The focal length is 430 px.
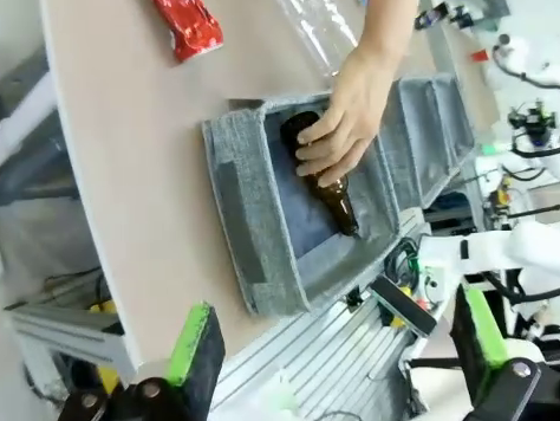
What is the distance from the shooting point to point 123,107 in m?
0.378

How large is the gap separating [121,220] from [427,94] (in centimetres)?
73.1

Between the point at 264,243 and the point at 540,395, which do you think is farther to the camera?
the point at 264,243

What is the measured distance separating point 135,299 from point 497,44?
2.224 m

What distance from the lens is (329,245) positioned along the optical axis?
610 millimetres

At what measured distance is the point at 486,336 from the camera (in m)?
0.109

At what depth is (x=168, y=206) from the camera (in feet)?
1.340

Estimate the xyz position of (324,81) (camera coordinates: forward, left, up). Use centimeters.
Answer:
(67.9, -7.4, 21.1)

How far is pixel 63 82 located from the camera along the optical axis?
0.331 m

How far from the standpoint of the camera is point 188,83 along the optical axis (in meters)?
0.448

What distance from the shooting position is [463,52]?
84.78 inches

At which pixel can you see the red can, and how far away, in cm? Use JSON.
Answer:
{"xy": [180, 6], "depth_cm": 39.9}

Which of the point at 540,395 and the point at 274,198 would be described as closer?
the point at 540,395

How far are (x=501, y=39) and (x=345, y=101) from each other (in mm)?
1949

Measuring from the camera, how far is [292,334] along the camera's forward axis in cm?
72.4

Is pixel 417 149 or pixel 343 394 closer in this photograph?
pixel 343 394

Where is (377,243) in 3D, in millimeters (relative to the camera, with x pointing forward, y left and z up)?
(630, -146, -49)

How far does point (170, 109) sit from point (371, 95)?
23.7 cm
